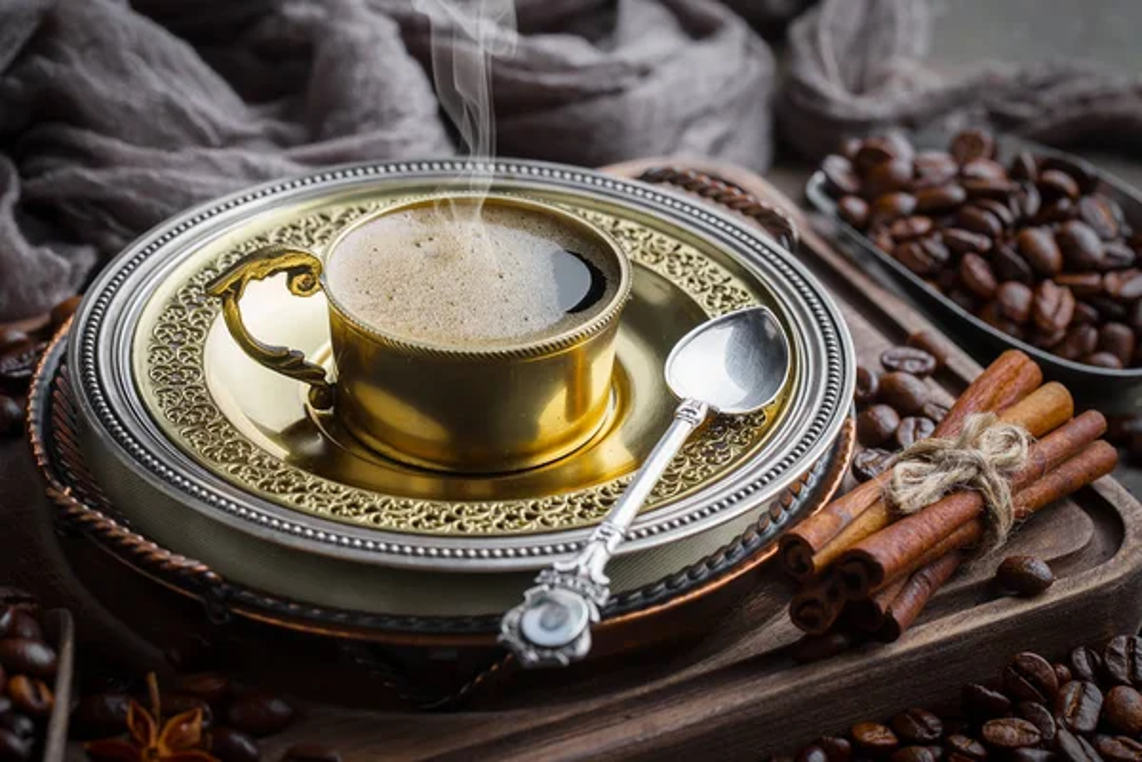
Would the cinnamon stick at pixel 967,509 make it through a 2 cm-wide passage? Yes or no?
yes
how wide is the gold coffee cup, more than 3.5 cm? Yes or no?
yes
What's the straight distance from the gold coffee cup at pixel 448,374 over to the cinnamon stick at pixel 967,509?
11.9 cm
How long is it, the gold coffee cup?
8.2 cm
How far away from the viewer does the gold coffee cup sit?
41.4 cm
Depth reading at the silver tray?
39.4 cm
